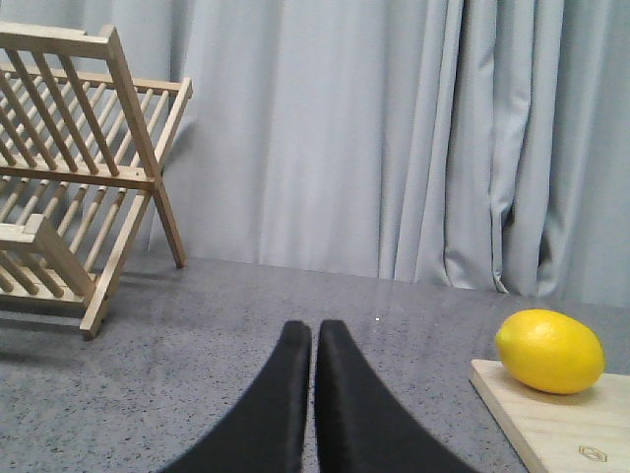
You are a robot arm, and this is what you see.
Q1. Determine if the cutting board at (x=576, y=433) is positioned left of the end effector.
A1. No.

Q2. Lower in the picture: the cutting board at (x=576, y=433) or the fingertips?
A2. The cutting board at (x=576, y=433).

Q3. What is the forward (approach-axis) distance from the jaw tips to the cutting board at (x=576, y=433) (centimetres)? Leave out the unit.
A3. 16.8

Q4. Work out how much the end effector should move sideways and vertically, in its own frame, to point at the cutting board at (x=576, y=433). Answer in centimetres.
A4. right by 18.5; down by 19.0

